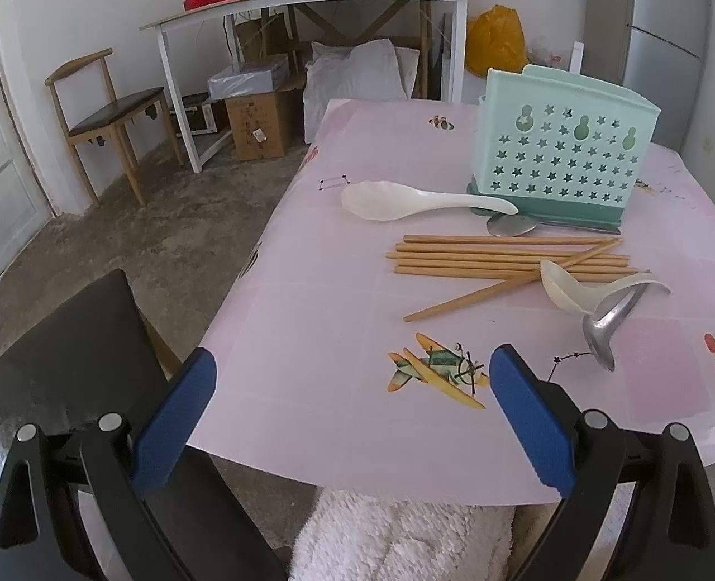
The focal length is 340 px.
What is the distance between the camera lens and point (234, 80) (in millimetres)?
1085

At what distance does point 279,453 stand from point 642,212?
456mm

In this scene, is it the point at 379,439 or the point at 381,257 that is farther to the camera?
the point at 381,257

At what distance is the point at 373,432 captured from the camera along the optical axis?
18.7cm

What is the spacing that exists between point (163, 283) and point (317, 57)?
117.6 centimetres

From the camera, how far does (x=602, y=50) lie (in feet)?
3.68

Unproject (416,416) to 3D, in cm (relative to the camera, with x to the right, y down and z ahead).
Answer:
(3.5, 7.5, 19.2)

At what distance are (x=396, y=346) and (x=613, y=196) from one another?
0.28 meters

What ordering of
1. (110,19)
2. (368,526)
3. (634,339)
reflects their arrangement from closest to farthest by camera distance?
1. (368,526)
2. (634,339)
3. (110,19)

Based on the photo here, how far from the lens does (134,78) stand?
1.23m

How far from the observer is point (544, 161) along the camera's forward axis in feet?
0.88

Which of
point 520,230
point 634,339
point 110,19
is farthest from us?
point 110,19

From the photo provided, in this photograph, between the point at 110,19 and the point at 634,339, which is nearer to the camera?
the point at 634,339

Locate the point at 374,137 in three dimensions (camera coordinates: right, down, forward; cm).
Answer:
(2.4, -20.7, 43.2)

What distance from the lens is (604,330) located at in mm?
214

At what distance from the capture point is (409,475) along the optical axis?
0.553ft

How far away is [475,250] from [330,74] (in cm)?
128.5

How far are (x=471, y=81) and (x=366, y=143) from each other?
141.3cm

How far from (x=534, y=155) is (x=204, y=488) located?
391 millimetres

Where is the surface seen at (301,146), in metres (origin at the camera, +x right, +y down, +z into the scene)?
(-0.248, -0.629, 1.397)

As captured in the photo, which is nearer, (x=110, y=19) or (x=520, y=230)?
(x=520, y=230)

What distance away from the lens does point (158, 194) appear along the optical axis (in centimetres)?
124.5

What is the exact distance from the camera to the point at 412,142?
16.47 inches
